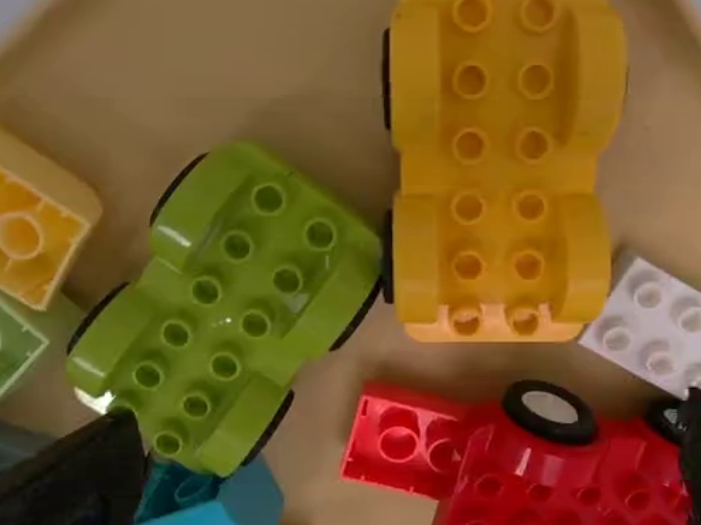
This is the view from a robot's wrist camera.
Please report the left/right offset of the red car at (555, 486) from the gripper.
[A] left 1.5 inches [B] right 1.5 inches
B
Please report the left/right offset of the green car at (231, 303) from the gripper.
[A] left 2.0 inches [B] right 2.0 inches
A
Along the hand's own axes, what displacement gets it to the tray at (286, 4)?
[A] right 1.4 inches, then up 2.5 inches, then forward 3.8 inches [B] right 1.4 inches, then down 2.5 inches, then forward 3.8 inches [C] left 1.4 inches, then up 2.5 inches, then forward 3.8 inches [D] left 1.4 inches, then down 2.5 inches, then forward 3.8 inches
C
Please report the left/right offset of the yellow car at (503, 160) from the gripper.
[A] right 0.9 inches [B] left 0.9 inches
A
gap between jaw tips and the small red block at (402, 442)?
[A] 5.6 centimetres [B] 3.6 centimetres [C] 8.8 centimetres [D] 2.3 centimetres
C
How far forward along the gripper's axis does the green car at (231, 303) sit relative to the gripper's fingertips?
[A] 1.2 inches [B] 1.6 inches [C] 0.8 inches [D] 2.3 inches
D
